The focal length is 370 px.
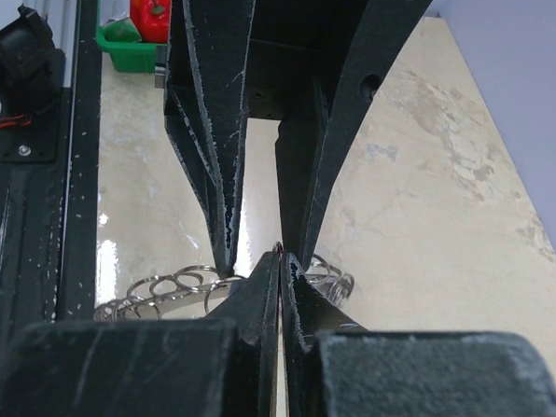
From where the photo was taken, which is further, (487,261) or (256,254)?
(487,261)

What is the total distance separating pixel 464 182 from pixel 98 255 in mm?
578

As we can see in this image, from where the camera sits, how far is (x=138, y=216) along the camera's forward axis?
48.6 cm

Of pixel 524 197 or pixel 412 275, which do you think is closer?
pixel 412 275

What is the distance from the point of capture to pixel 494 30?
2.293 ft

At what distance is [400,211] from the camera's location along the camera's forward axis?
22.51 inches

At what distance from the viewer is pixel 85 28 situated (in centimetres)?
60.6

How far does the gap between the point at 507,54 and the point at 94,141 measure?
28.75 inches

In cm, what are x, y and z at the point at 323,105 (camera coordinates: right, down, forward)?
(1.6, -3.7, 13.2)

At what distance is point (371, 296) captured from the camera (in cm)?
50.2

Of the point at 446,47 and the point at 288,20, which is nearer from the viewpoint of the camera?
the point at 288,20

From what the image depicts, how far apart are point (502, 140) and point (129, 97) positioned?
66.7 centimetres

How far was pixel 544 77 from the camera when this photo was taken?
61.1 cm

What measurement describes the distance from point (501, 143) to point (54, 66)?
77.2 centimetres

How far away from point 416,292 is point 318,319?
0.487 m

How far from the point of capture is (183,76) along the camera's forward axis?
0.147m

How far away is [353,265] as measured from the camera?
0.516 m

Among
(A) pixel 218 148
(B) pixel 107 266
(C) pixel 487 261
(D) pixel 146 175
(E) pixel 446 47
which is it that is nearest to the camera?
(A) pixel 218 148

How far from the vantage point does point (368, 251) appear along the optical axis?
0.530m

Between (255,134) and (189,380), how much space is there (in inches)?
22.20

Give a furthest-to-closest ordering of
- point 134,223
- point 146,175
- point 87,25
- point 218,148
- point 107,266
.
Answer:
point 87,25
point 146,175
point 134,223
point 107,266
point 218,148

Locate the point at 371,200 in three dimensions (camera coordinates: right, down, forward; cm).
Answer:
(14.6, -1.3, 57.0)

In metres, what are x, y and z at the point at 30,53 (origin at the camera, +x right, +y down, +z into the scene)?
(-0.285, -0.178, 0.426)
